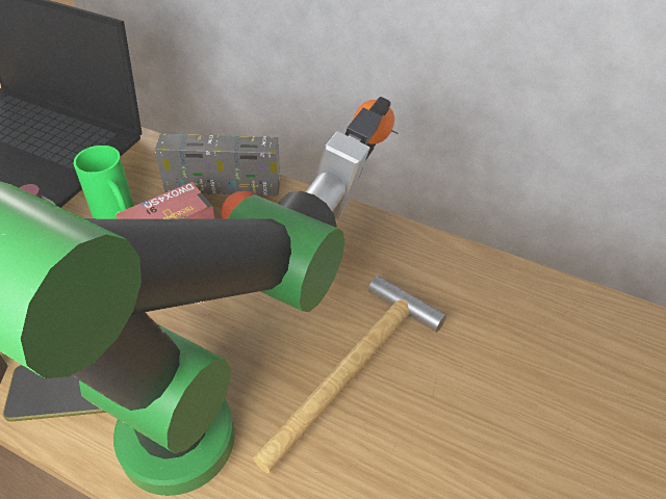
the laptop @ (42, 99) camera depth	117.6 cm.
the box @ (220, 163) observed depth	98.0 cm.
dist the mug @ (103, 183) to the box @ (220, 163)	17.8 cm.
